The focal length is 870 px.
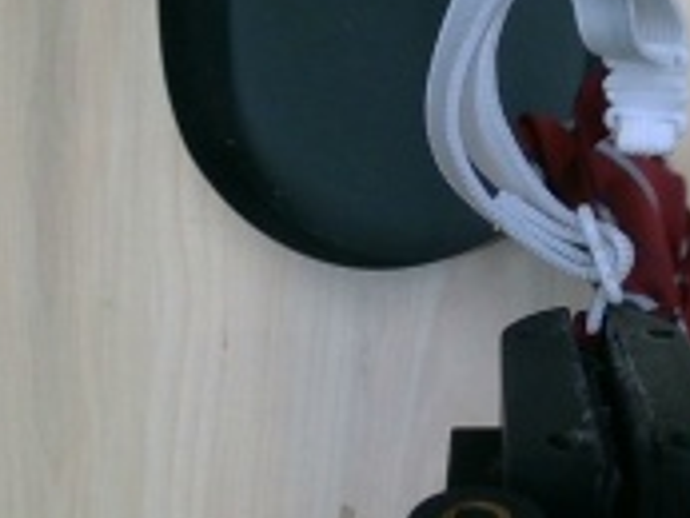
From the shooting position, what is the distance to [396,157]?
31.2 centimetres

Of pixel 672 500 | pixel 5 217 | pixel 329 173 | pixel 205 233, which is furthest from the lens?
pixel 5 217

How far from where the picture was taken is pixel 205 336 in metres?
0.352

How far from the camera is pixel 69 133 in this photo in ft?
1.209

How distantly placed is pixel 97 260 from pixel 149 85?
73 millimetres

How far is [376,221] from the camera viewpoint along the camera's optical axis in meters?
0.317

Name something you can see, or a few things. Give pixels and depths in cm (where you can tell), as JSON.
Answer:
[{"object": "white strap", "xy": [544, 45], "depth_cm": 29.0}, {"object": "bow tie", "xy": [684, 257]}]

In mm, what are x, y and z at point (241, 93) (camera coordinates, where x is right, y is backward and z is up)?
(-36, -334, 60)

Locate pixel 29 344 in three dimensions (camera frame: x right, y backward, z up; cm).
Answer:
(-12.7, -38.6, -3.7)

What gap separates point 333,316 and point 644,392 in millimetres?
247

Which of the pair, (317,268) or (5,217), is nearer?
(317,268)

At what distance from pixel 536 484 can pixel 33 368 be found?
342 millimetres

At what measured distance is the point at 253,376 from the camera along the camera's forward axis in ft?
1.132

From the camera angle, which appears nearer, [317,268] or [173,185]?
[317,268]

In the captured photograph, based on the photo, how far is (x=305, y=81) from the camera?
324 mm

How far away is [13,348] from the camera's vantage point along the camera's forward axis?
0.389m

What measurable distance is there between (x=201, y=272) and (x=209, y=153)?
0.170ft

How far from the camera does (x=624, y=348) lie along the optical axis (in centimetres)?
9.8
